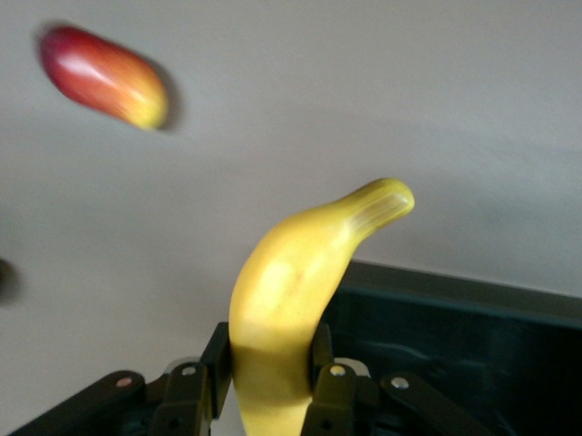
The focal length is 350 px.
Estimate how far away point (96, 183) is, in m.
0.377
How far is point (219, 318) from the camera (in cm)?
40.5
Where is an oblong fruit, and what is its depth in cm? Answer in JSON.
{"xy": [97, 73], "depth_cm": 30.2}
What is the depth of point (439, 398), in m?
0.103
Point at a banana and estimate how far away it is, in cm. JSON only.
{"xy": [287, 281], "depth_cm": 13.0}
